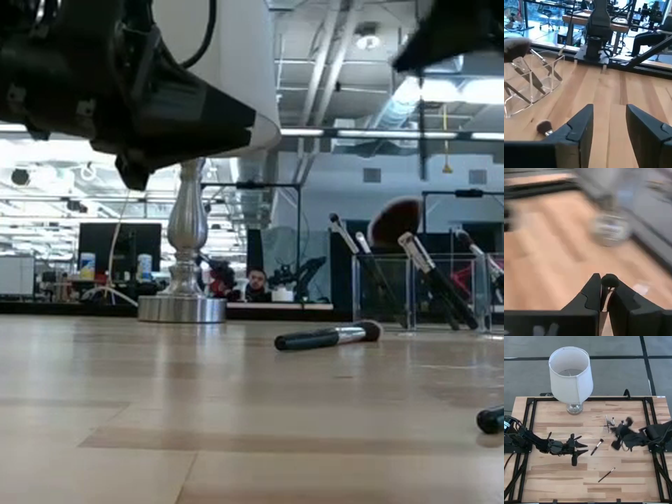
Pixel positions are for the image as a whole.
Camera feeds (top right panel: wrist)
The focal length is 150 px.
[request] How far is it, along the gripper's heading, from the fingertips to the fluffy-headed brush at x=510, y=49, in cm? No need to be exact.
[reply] Roughly 17 cm.
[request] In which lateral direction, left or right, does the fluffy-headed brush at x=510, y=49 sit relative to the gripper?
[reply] Left.
